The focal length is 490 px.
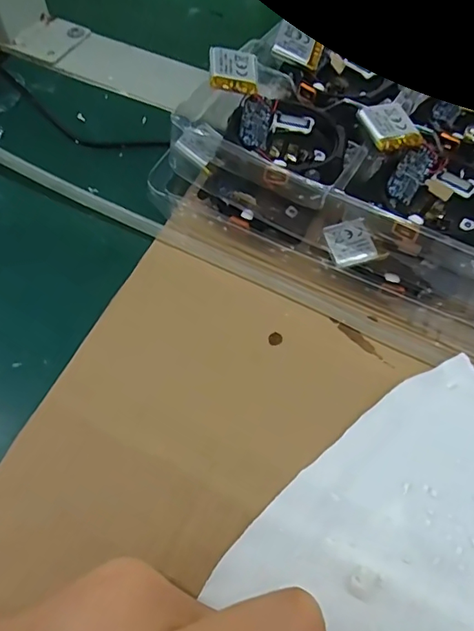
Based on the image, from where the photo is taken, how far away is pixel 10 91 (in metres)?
0.29

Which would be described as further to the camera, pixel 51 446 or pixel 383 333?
pixel 383 333

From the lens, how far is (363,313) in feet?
0.69

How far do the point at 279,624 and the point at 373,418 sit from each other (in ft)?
0.31

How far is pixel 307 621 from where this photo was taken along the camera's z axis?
0.11m

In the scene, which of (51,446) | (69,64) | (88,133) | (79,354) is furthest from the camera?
(69,64)

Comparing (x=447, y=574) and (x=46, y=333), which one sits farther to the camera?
(x=46, y=333)

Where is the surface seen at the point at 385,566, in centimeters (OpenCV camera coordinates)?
(4.8, 8.2, 16.2)

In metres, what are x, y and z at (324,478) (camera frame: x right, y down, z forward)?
(0.031, 0.058, 0.176)

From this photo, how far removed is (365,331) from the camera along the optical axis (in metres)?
0.21

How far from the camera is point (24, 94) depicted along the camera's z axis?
0.947ft

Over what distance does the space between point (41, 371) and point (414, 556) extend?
0.15 m

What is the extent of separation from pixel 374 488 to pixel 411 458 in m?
0.02

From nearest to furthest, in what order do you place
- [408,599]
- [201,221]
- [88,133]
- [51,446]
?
[408,599]
[51,446]
[201,221]
[88,133]

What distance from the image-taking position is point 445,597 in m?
0.16

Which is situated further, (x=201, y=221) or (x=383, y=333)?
(x=201, y=221)

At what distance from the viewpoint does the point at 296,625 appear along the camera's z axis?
10.7cm

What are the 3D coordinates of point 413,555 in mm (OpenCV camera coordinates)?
(58, 80, 164)

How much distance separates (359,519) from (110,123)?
23.6cm

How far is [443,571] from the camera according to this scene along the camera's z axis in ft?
0.53

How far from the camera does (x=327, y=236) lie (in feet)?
0.69

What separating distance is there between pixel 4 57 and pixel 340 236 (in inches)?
9.85

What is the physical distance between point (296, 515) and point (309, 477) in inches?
0.55
